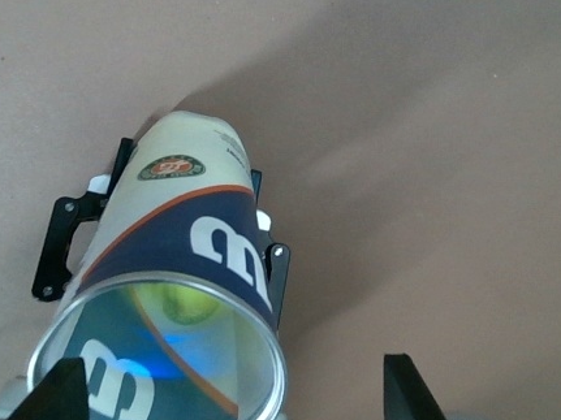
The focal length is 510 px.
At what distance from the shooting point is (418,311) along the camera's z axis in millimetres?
404

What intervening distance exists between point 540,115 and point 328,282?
0.627 ft

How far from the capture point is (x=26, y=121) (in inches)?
12.47

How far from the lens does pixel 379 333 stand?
0.410 metres

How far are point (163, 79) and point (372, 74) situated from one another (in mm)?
135

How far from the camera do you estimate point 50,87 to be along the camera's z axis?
1.014 feet

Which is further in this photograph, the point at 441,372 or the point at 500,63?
the point at 441,372

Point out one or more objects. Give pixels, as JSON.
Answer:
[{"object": "yellow-green tennis ball", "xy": [184, 303]}]

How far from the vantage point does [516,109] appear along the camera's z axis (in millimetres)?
342

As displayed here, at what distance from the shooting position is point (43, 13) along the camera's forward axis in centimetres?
29.2

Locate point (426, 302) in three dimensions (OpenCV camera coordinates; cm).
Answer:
(11.4, 7.2, 40.2)

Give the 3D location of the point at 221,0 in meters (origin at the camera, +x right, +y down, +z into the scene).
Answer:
(-0.036, -0.127, 0.297)

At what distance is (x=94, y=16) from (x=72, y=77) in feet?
0.133

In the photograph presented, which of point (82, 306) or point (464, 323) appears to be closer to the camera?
point (82, 306)

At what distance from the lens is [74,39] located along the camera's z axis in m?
0.299

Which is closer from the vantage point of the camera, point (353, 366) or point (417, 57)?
point (417, 57)

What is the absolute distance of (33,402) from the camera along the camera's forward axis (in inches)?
4.86

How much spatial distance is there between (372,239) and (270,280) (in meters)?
0.105
